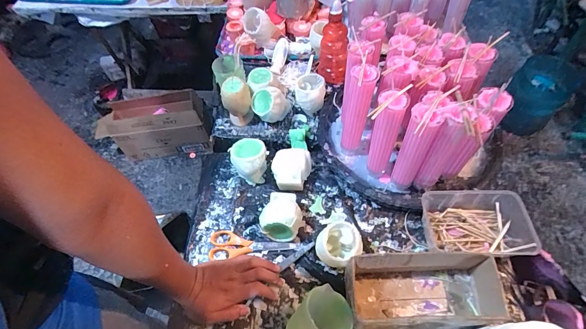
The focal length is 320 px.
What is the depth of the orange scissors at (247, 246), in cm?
63.0
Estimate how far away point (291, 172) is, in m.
0.639
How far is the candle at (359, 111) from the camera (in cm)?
63.5
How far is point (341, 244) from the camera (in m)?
0.544
